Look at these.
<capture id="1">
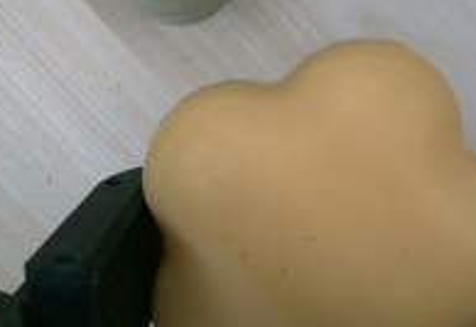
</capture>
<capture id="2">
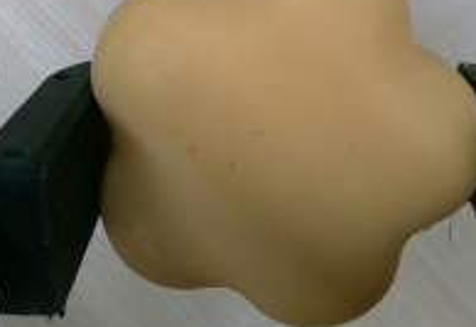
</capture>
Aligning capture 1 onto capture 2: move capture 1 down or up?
Up.
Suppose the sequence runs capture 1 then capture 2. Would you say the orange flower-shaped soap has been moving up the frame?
Yes.
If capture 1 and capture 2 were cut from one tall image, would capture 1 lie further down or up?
Up.
